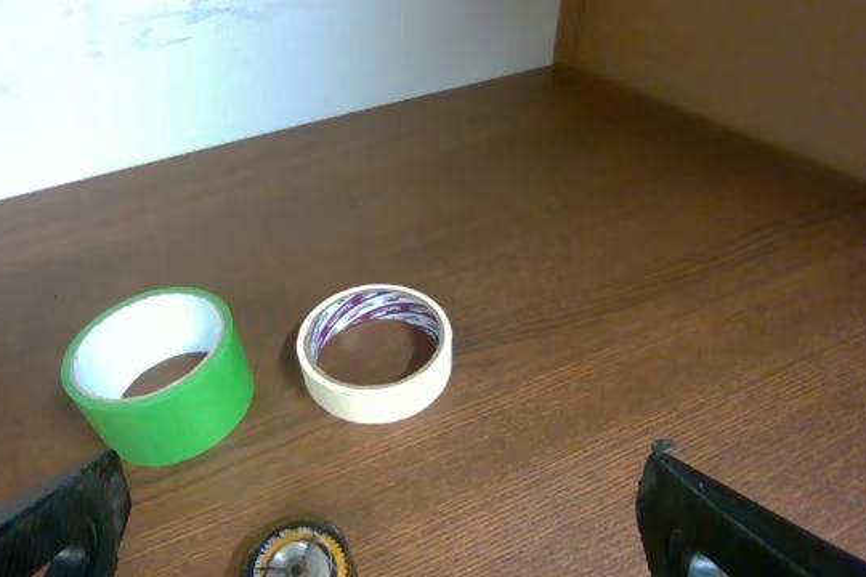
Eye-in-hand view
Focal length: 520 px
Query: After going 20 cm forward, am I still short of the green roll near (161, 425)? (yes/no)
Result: no
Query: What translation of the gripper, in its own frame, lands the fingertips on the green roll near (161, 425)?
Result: left 11.1 cm, down 9.8 cm, forward 13.2 cm
